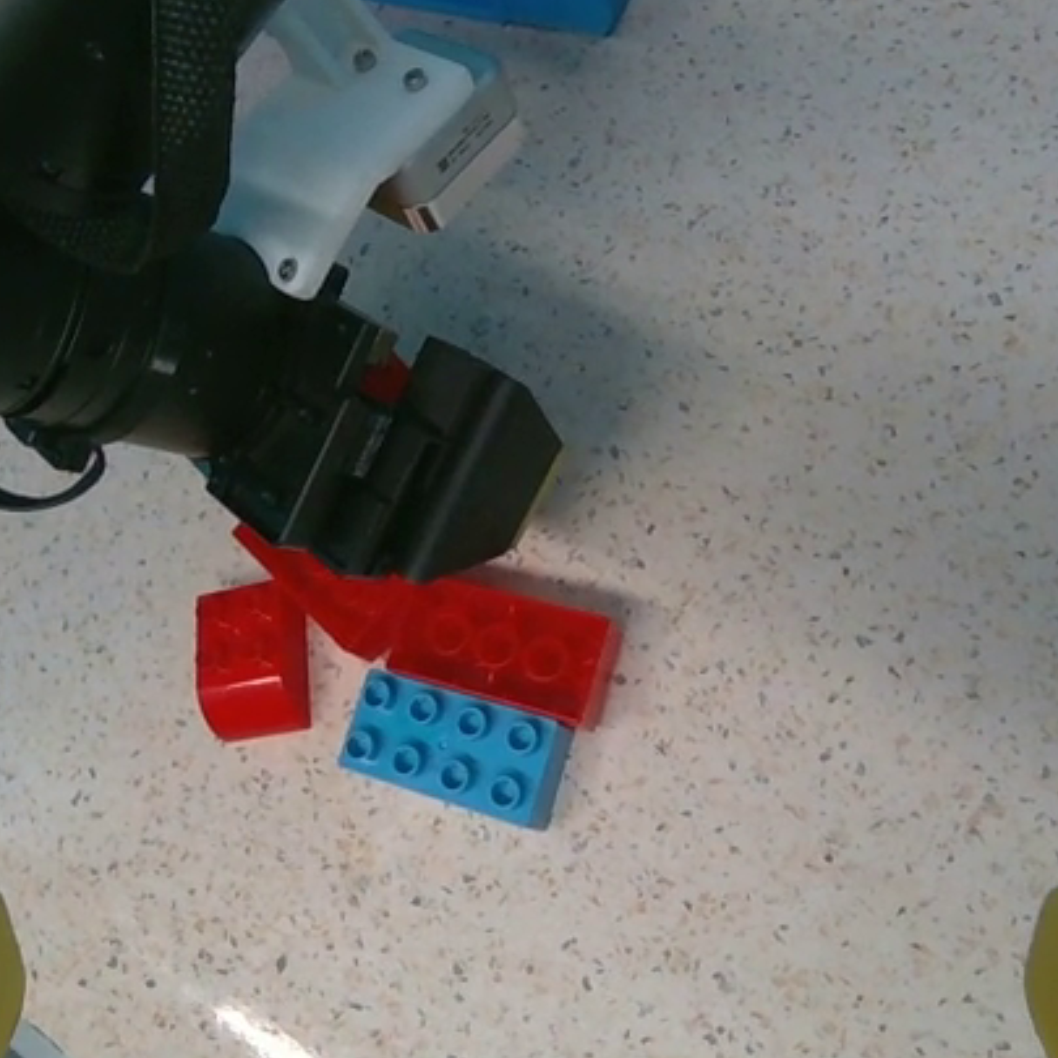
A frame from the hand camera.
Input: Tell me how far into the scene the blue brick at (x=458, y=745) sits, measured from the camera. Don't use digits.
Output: Three hundred millimetres
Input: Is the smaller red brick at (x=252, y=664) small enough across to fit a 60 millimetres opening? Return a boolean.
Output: True
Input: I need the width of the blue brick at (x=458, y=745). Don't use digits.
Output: Thirty millimetres
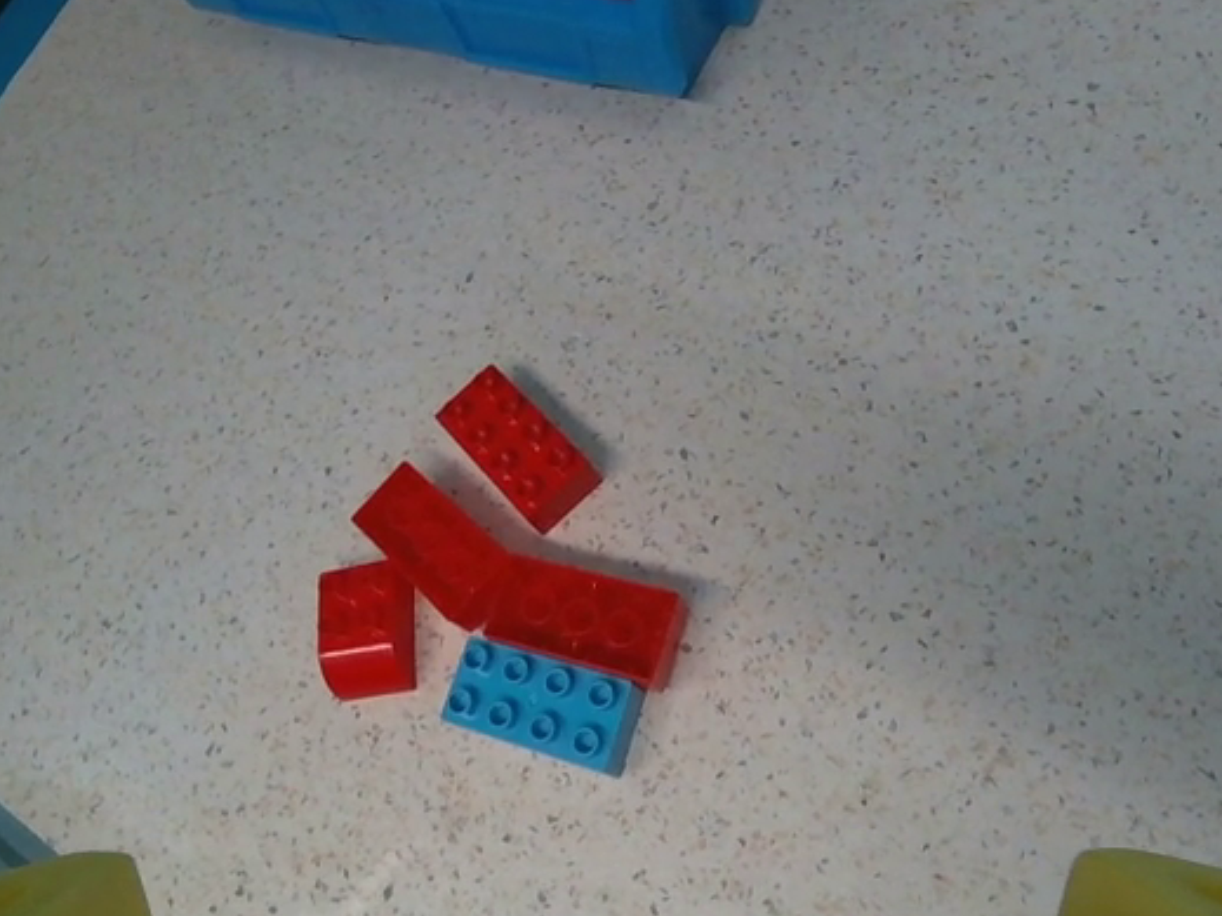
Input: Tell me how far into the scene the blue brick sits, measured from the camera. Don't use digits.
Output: Three hundred twelve millimetres
